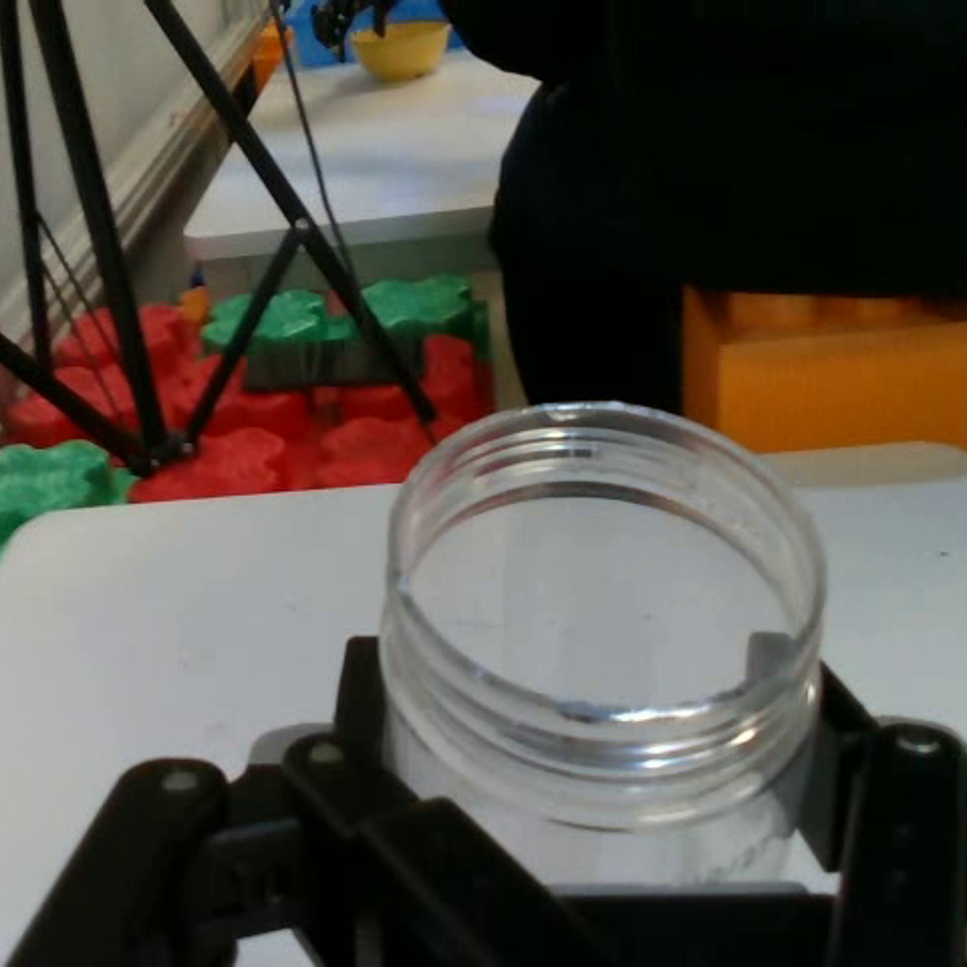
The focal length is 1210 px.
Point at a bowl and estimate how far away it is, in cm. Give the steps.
Position in the image: (409, 51)
Opposite edges: (358, 60), (447, 42)
Size in pixels = √((447 − 358)² + (60 − 42)²) = 91 px
Real size ≈ 13.5 cm
Depth = focal length × real size / size in pixels = 1210 × 13.5 / 91 = 179.5 cm
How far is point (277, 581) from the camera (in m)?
0.71
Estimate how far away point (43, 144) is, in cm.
139.5
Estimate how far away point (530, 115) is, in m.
0.96
